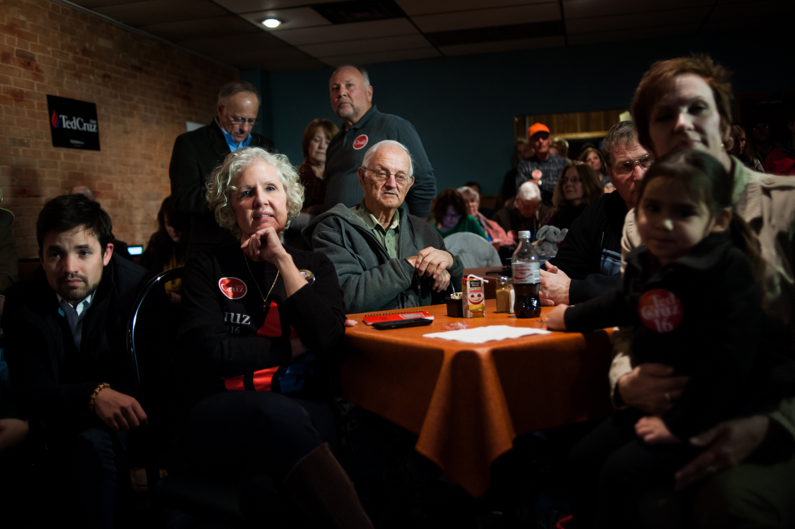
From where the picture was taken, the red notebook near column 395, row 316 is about 2.1 m away.
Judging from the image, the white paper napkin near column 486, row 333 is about 0.3 m long.
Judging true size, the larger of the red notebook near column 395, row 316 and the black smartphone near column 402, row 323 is the red notebook.
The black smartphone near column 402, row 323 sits 1.9 m from the camera.
